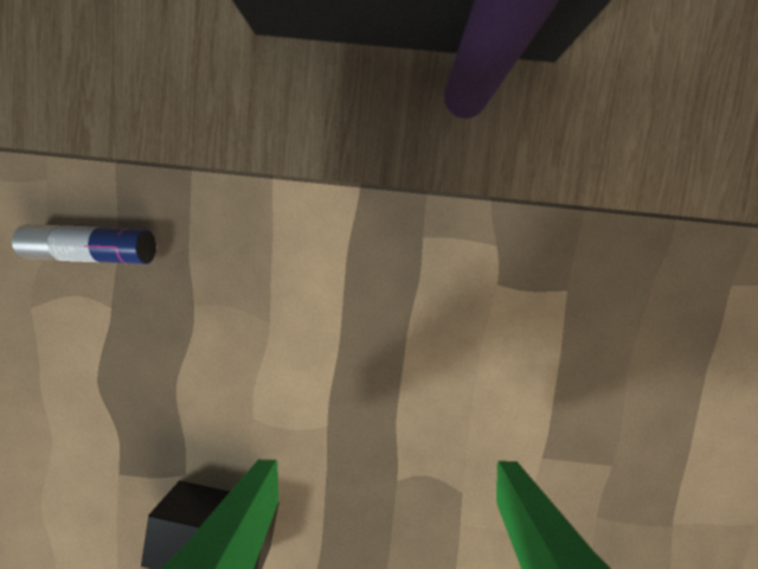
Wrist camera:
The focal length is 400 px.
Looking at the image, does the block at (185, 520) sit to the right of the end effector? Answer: No.
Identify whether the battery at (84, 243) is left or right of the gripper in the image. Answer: From what I can see, left.
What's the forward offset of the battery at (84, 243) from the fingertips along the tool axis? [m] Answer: Roughly 0.03 m ahead of the tips.
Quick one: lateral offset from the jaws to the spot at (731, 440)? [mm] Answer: Close to 146 mm right.
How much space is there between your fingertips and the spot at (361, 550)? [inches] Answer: Around 3 in, I'd say.
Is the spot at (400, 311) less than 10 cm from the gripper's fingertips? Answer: Yes.
